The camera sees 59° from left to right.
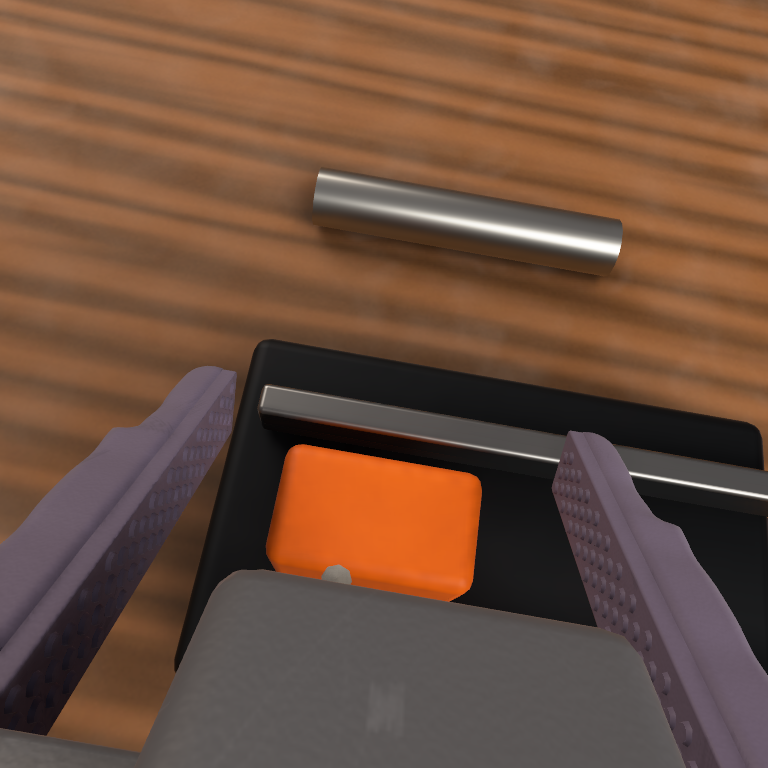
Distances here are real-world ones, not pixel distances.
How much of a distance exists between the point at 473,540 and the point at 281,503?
0.154 feet

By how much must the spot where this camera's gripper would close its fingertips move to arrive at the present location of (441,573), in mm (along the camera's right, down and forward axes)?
(10, 33, -10)

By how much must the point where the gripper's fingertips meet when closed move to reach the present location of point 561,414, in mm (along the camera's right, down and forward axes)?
(57, -1, 62)

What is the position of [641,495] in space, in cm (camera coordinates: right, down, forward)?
(8.4, 3.6, 22.2)

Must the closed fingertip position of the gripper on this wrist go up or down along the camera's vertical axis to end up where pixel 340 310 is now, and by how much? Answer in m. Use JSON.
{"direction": "up", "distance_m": 0.043}

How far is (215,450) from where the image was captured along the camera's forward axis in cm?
15.3

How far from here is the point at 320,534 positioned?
16.0 cm

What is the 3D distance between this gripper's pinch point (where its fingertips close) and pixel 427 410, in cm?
6.0

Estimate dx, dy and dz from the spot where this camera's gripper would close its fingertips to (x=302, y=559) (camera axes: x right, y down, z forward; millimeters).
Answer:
(-22, 29, -10)

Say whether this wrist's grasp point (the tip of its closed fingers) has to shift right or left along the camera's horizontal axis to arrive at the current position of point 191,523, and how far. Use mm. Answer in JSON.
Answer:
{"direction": "left", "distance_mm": 74}

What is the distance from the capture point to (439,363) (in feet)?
0.932

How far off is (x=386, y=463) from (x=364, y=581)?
0.029 m

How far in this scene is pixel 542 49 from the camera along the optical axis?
1.174 ft

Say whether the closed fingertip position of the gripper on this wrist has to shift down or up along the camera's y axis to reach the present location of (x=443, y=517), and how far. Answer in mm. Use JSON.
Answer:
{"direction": "down", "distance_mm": 21}

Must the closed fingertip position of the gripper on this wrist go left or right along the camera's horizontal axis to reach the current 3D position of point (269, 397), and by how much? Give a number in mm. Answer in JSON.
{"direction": "left", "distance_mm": 38}

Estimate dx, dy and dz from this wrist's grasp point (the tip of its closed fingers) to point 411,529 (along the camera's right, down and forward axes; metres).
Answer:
(0.003, 0.023, -0.006)

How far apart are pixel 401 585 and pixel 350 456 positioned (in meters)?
0.033

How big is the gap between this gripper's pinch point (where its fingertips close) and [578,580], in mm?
86

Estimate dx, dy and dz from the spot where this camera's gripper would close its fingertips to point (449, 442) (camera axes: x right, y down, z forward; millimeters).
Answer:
(16, 6, 37)

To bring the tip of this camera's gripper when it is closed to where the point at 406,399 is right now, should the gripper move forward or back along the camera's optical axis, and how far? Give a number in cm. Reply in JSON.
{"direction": "forward", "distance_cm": 6.0}
